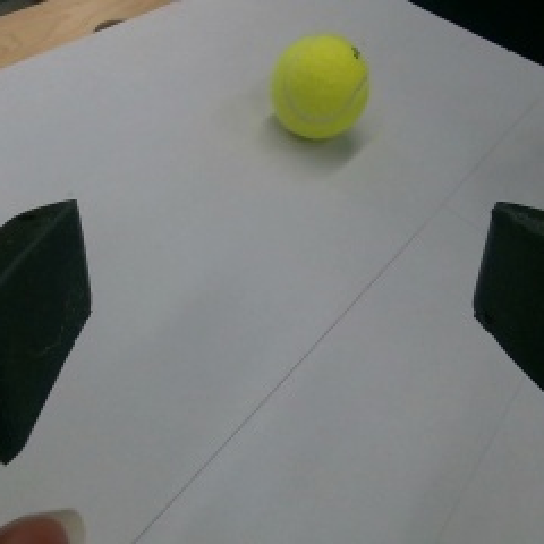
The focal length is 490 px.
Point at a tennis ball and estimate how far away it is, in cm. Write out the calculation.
Pixel: (320, 75)
Opposite edges: (320, 35), (320, 139)
Apparent size = 139 - 35 = 104 px
Actual size ≈ 6.4 cm
Depth = focal length · actual size / apparent size = 490 · 6.4 / 104 = 30.2 cm
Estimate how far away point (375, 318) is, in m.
0.26
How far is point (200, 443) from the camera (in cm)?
20.9
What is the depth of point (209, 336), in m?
0.24
